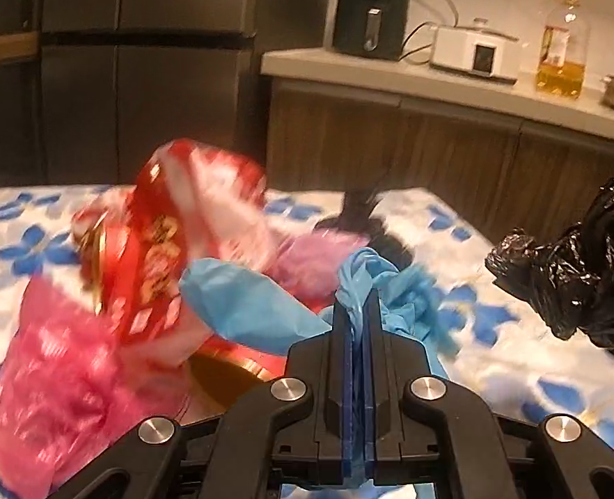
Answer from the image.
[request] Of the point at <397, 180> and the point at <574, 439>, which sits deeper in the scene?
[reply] the point at <397, 180>
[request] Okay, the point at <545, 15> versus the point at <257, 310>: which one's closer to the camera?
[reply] the point at <257, 310>
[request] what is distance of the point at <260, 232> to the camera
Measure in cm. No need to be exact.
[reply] about 26 cm
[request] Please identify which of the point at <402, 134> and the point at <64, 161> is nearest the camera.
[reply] the point at <402, 134>
